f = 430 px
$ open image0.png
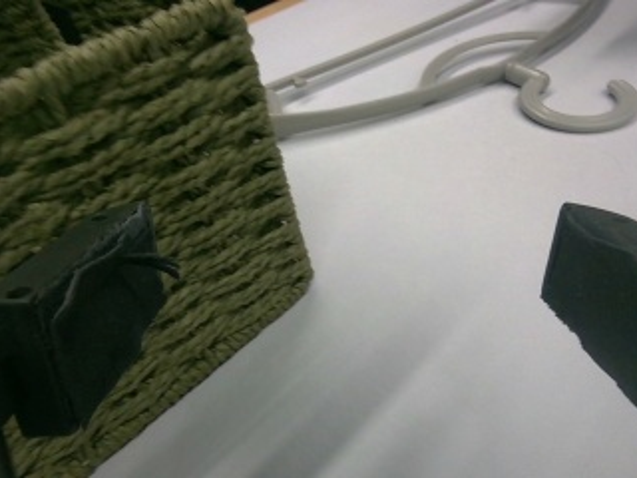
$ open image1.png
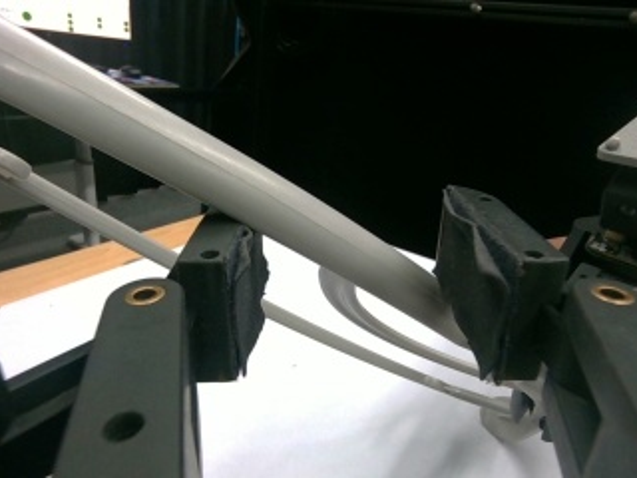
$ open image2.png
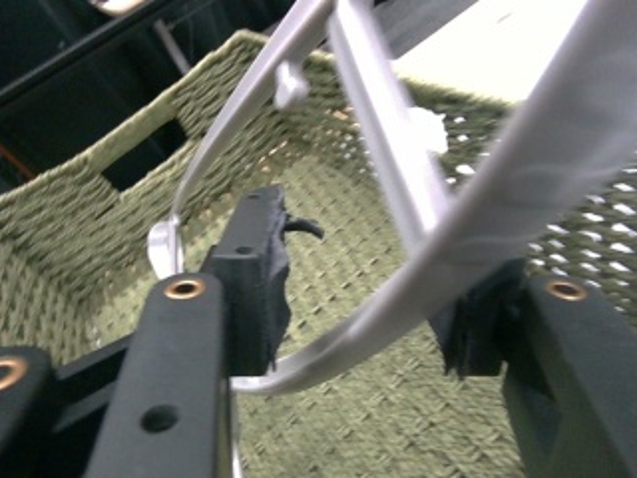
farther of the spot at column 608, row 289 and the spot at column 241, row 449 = The spot at column 241, row 449
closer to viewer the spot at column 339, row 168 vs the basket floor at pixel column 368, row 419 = The basket floor at pixel column 368, row 419
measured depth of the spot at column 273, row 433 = 24 cm
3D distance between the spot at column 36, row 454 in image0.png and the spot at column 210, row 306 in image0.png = 7 cm
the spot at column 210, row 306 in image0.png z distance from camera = 16 cm
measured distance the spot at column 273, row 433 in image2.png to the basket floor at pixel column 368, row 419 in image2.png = 6 cm
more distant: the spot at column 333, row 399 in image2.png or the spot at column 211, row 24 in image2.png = The spot at column 211, row 24 in image2.png
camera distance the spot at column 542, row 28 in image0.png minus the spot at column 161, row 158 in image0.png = 23 cm
